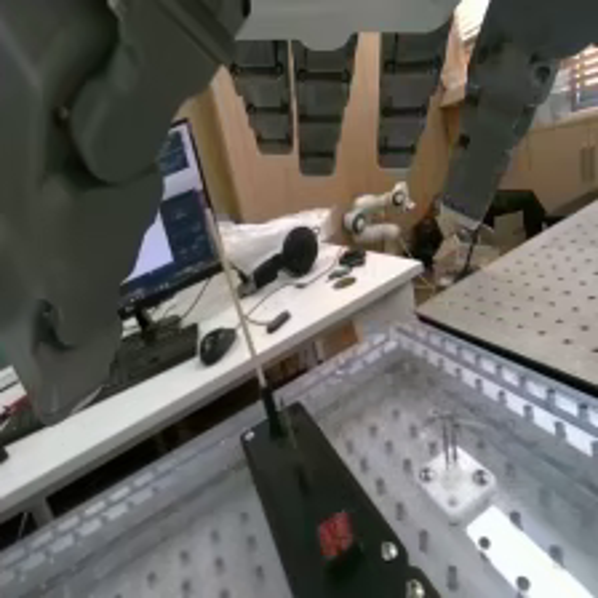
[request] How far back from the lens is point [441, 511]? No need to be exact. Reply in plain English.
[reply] The camera is separated from point [441, 511] by 24 cm.
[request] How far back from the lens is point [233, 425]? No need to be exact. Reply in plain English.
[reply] The camera is separated from point [233, 425] by 41 cm.
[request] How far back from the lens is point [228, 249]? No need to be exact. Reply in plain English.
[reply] The camera is separated from point [228, 249] by 108 cm.
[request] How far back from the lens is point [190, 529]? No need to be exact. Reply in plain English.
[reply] The camera is separated from point [190, 529] by 30 cm.
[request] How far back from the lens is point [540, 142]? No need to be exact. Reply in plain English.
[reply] The camera is separated from point [540, 142] by 250 cm.
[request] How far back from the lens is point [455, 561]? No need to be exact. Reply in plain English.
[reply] The camera is separated from point [455, 561] by 21 cm.
